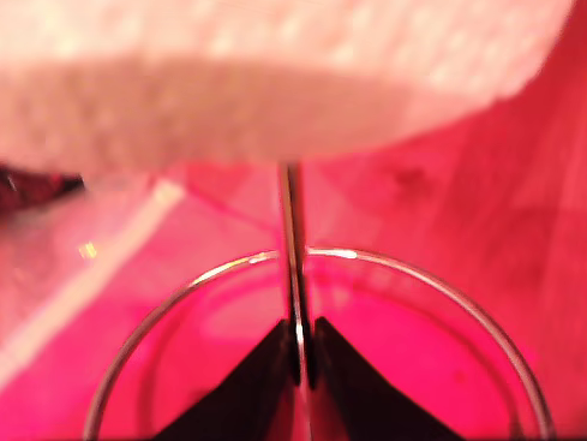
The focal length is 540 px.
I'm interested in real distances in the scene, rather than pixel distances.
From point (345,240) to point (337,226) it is 0.9 centimeters.
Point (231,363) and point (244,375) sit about 10.4 centimeters from each other.
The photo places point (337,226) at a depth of 24.2 centimeters.
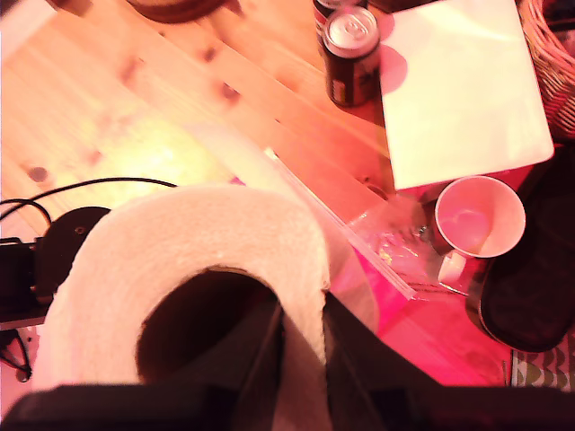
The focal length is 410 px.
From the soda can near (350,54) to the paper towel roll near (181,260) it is 38.8 centimeters.
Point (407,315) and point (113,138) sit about 45.3 centimeters from each other.
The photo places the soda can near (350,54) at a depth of 43.9 centimeters.
